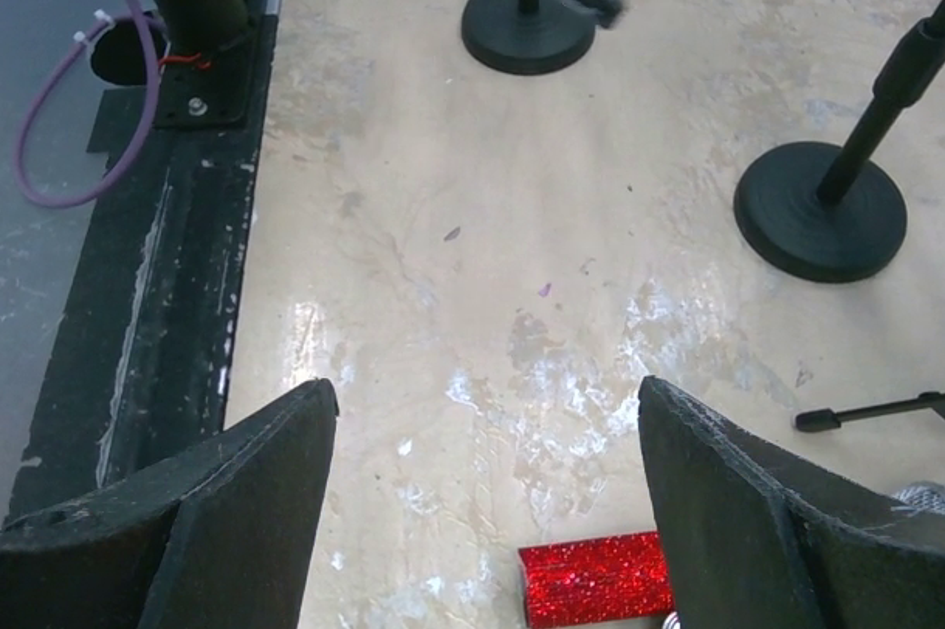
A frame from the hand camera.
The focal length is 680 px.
Given the gripper's current pointing direction, how far ahead of the fingertips is the red-glitter microphone at [594, 581]?
4.3 centimeters in the pointing direction.
How far is the red-glitter microphone at [594, 581] laterally from where the fingertips are?
For the red-glitter microphone at [594, 581]: 5.1 centimeters to the right.
